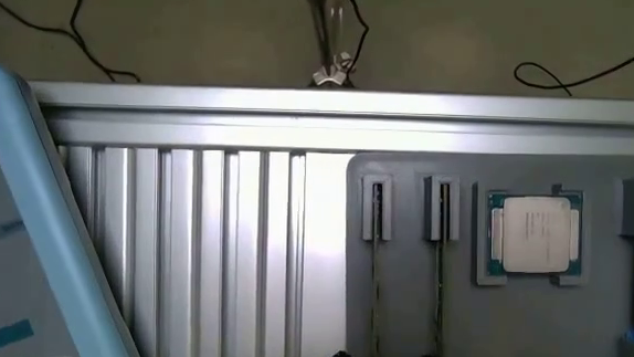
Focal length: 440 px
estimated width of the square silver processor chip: 5 centimetres
